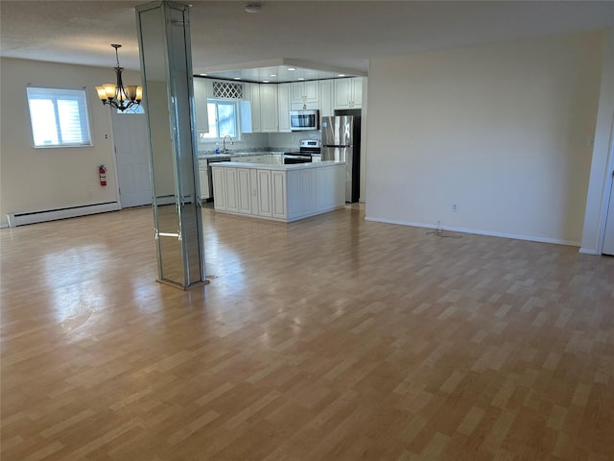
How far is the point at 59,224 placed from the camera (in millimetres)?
6898

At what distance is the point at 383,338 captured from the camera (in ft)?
10.1

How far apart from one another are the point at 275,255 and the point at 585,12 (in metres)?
3.80

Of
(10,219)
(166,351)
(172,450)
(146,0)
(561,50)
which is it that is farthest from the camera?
(10,219)

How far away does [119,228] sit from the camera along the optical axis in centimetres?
659

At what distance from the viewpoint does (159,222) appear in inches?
165

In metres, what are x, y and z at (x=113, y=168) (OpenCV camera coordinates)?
(-3.44, -1.10, 7.85)

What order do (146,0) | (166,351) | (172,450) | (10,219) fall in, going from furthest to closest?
(10,219), (146,0), (166,351), (172,450)

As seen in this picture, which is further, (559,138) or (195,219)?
(559,138)

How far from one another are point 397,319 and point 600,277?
234cm

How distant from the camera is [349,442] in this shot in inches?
81.4

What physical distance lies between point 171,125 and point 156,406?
7.72 ft

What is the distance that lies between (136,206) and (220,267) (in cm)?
430

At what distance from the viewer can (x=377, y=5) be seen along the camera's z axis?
3.61 meters

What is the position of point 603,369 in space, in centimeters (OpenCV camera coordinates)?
(179, 84, 267)

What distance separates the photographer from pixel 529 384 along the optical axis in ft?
8.27

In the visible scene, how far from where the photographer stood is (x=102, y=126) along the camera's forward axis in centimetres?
762

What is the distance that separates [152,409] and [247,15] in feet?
10.8

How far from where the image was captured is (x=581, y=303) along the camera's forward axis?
11.9ft

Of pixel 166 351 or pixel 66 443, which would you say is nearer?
pixel 66 443

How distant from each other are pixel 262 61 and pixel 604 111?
4.41 meters

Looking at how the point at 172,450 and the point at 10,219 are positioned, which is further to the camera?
the point at 10,219

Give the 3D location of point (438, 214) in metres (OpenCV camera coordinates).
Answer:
(1.90, -0.23, 6.36)
